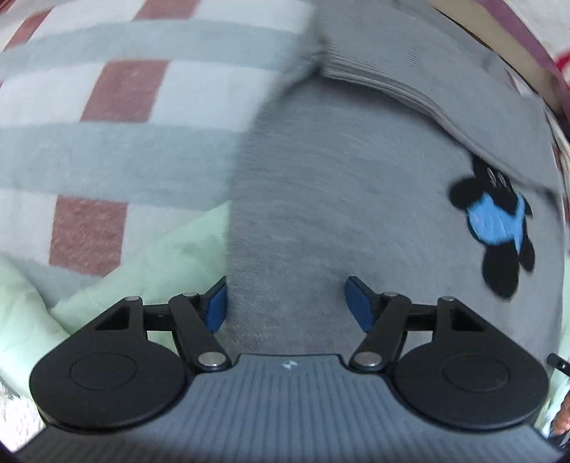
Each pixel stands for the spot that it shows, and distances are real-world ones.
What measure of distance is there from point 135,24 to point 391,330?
0.322m

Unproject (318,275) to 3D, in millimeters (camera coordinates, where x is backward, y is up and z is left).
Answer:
(-159, -31, -18)

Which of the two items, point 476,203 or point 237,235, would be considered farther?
point 476,203

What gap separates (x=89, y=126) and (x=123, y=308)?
0.542 feet

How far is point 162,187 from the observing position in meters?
0.172

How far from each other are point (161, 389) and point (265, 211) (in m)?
0.129

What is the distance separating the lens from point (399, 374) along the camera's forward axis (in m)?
0.055

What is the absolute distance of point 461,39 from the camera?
0.334 meters

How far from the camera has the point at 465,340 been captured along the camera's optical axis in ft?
0.203

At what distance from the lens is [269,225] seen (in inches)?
6.49

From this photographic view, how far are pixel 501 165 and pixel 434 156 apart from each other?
4.20 inches

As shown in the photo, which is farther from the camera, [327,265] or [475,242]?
[475,242]

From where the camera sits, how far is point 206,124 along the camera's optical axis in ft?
0.618

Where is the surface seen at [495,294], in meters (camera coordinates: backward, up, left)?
(-0.202, -0.070, -0.207)

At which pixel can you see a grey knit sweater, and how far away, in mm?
[338, 199], 180 mm

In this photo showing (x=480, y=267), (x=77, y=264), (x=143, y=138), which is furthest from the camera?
(x=480, y=267)

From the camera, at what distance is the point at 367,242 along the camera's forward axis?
0.176 m

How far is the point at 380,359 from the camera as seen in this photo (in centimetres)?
6.1
